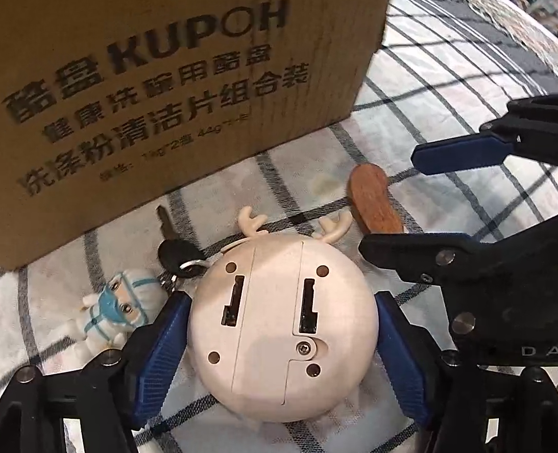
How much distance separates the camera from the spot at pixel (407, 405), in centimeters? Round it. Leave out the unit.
7
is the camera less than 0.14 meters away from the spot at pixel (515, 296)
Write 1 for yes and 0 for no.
1
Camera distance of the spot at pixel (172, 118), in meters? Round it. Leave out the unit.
0.11
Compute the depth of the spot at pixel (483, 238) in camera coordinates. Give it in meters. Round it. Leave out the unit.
0.16
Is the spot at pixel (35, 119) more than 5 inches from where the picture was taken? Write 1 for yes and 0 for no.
0
